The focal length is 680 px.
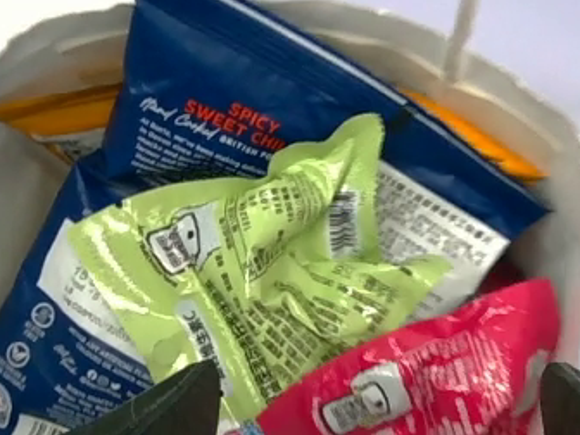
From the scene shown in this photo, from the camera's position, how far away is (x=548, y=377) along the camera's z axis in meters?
0.14

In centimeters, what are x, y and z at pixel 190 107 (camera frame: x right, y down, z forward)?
(-2.7, -3.0, 19.9)

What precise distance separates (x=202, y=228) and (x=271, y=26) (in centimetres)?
5.9

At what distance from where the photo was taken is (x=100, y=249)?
8.21 inches

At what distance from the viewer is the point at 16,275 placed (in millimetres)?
245

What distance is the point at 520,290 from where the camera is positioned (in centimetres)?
20.2

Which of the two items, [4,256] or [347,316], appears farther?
[4,256]

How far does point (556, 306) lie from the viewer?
8.04 inches

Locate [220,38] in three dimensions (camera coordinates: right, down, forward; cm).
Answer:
(-1.8, -4.7, 19.2)

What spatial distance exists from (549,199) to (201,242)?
0.352ft

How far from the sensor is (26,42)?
19.0 centimetres

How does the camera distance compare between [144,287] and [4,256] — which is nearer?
[144,287]

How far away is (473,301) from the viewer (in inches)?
8.08

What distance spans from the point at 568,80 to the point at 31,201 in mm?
344

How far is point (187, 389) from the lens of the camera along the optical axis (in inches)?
5.02

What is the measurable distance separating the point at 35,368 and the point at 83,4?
0.36 m

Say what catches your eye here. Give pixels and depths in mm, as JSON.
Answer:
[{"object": "green sachet", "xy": [252, 277], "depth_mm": 197}, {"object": "blue chip packet", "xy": [225, 73], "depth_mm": 196}, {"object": "orange bag", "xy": [44, 114], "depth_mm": 213}, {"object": "pink-red sachet", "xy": [415, 425], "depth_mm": 202}]
